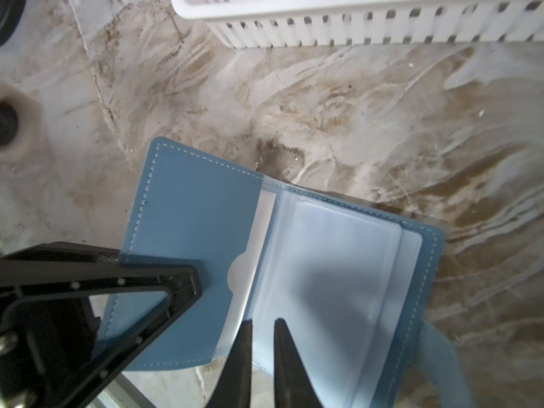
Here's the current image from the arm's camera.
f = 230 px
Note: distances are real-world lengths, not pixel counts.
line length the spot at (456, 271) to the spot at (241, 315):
11.5 cm
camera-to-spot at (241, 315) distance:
14.2 cm
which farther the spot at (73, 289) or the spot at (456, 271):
the spot at (456, 271)
